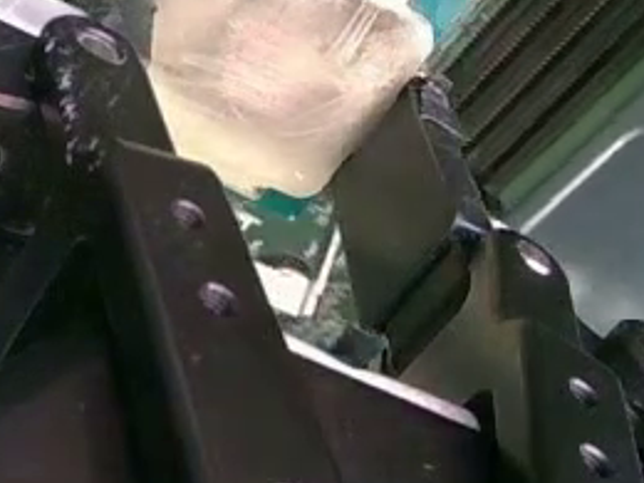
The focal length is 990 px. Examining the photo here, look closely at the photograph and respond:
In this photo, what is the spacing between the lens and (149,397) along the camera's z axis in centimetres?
7.1

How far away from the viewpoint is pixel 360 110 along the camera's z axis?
5.96 inches

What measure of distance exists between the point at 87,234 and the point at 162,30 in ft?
0.196

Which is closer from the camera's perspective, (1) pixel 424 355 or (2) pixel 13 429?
(2) pixel 13 429

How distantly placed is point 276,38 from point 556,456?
76 mm

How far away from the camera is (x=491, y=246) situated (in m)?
0.124

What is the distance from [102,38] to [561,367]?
2.42 inches

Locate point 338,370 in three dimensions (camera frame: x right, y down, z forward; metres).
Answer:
(0.001, 0.011, 0.092)

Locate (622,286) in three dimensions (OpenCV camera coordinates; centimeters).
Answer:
(7.0, 1.0, 24.4)

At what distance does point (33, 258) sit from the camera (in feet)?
0.320

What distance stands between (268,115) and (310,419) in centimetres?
8.3

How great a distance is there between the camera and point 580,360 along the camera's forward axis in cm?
10.6

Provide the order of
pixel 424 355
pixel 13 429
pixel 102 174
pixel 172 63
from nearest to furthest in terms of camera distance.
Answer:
pixel 13 429
pixel 102 174
pixel 424 355
pixel 172 63

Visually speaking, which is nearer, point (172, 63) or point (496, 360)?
point (496, 360)

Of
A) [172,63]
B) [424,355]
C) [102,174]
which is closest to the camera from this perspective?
[102,174]

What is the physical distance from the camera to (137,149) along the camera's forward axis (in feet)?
0.302

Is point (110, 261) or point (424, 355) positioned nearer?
point (110, 261)

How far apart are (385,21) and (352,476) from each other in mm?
78

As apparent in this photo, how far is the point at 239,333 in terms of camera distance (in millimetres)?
78

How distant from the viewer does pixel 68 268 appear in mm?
91

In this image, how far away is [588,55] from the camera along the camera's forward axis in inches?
9.84

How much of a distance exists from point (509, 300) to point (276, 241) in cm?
17.6

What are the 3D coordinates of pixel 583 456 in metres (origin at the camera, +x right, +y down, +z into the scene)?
(0.022, 0.018, 0.091)
